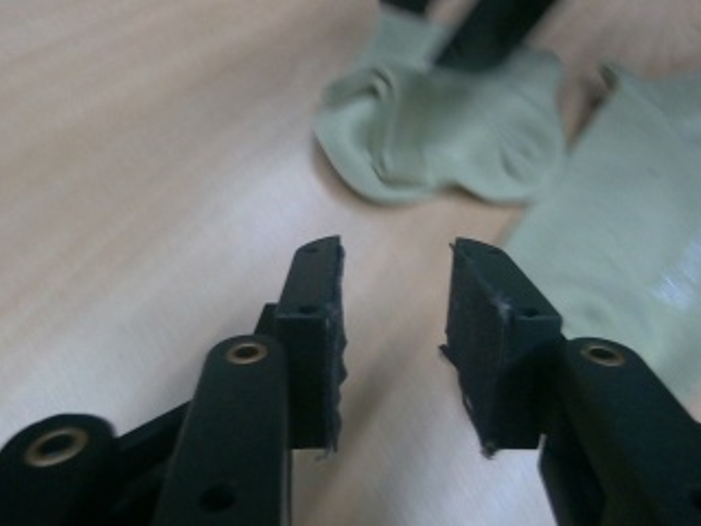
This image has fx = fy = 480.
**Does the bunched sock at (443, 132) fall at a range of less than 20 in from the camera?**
Yes

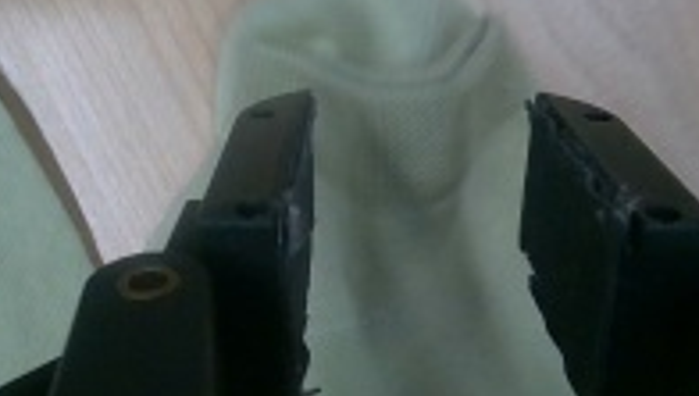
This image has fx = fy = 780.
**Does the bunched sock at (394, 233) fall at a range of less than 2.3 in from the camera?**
No

